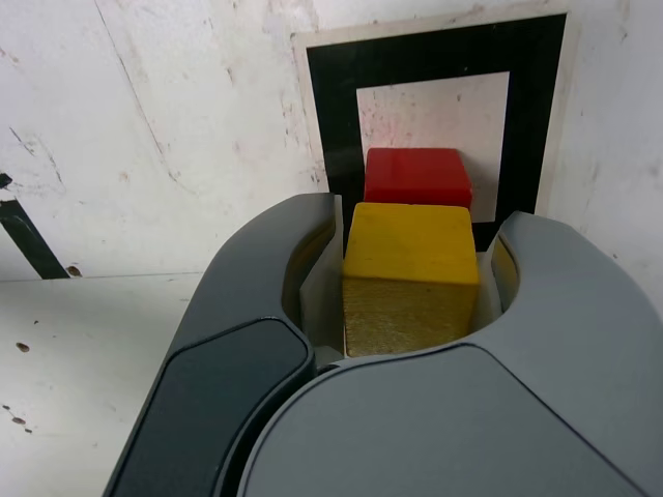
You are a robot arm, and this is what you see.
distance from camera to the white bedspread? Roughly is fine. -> I can't answer that: there isn't a white bedspread in the photo.
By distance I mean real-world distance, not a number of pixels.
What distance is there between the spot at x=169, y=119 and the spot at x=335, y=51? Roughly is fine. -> About 8 centimetres
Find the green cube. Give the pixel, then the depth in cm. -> I don't see the green cube anywhere in the frame.
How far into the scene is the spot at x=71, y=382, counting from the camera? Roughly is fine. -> About 32 centimetres
